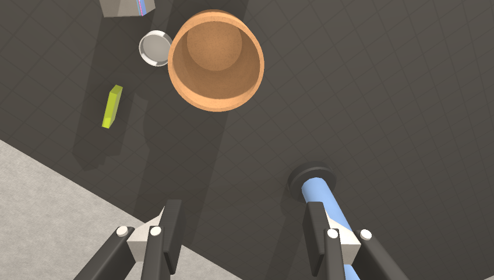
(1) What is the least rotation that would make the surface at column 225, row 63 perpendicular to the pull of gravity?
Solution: Approximately 0 deg
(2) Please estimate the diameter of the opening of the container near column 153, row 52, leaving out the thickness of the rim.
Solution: Approximately 0.04m
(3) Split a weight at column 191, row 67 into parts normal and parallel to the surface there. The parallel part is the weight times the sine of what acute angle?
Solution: Approximately 84 deg
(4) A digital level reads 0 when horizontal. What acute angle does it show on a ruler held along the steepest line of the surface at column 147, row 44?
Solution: Approximately 0 deg
